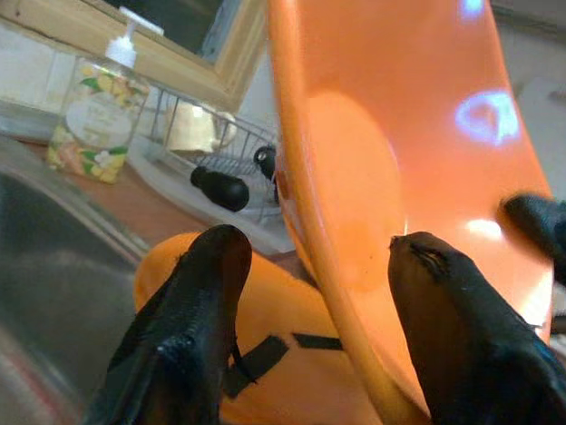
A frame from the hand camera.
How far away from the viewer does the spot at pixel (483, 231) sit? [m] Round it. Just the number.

0.19

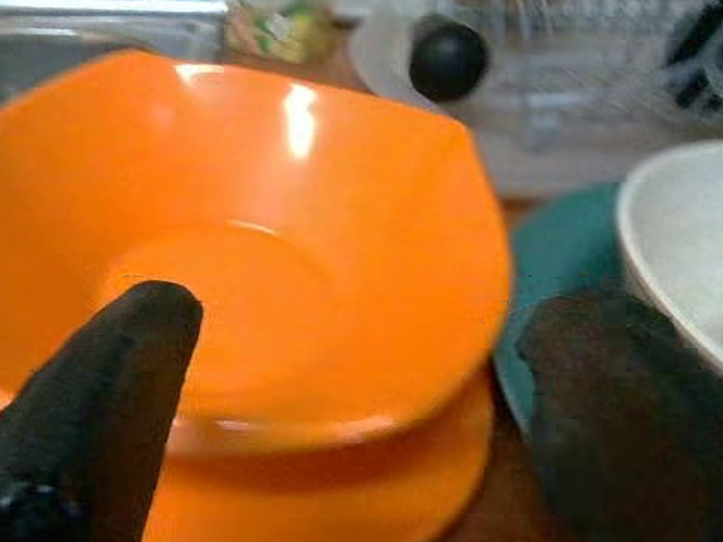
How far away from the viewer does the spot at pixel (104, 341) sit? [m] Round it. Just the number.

0.08

